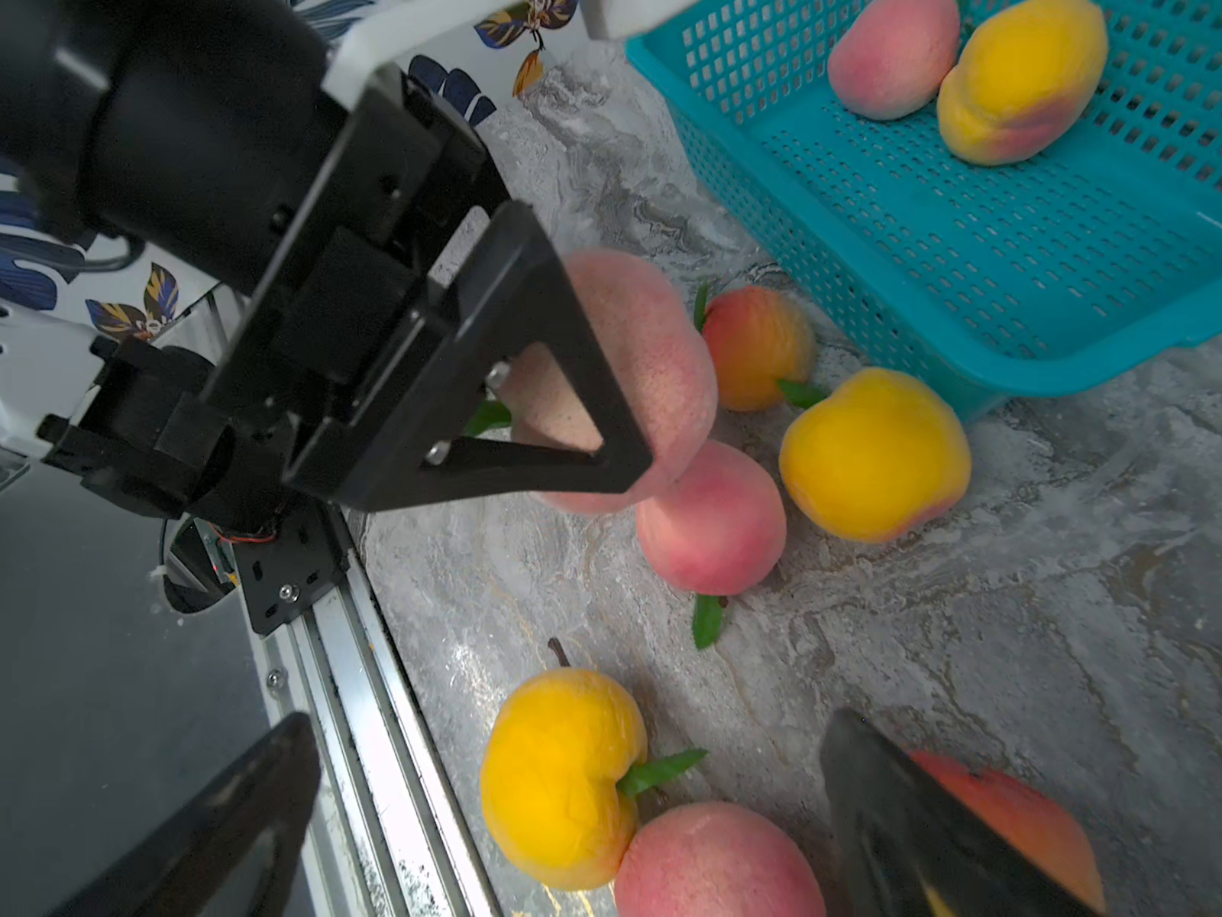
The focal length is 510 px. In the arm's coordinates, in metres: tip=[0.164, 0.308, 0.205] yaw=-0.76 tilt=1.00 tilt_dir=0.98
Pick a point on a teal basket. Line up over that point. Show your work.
Teal basket: at (1007, 281)
Spot straight below the gripper: (667, 755)
Offset right in the picture ≈ 0.225 m
Offset up in the picture ≈ 0.237 m
Picture right, in the arm's axes = (cos(yaw), sin(yaw)) = (cos(-0.76), sin(-0.76)) = (0.725, -0.689)
Picture up, in the arm's axes = (-sin(yaw), cos(yaw)) = (0.689, 0.725)
Move = offset right * picture right + offset up * picture up = 0.225 * (0.725, -0.689) + 0.237 * (0.689, 0.725) = (0.326, 0.017) m
New position = tip + move = (0.164, 0.308) + (0.326, 0.017) = (0.490, 0.325) m
Length of the move = sqrt(0.326^2 + 0.017^2) = 0.326 m
Lined up already (within 0.02 m)? 0.326 >= 0.02, so no
